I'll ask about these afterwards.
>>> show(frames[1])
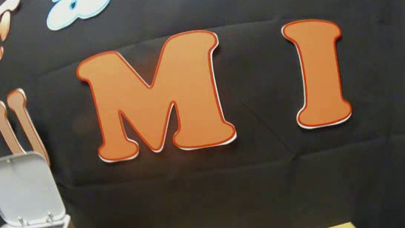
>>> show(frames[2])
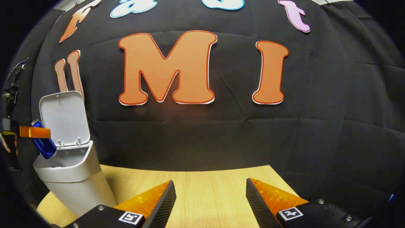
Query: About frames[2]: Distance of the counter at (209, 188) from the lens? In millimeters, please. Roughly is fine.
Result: 532 millimeters or so.
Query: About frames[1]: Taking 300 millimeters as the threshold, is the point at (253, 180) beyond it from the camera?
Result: Yes.
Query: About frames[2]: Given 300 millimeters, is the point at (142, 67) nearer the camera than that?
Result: No.
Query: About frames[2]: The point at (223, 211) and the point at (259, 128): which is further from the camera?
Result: I'd go with the point at (259, 128).
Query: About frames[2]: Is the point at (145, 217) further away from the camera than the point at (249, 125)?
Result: No.
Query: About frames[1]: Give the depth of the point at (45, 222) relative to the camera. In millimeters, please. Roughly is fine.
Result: Approximately 371 millimeters.
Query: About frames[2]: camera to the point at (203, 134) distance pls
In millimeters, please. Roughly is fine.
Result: 569 millimeters or so.
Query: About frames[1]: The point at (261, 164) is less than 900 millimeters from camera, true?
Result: Yes.
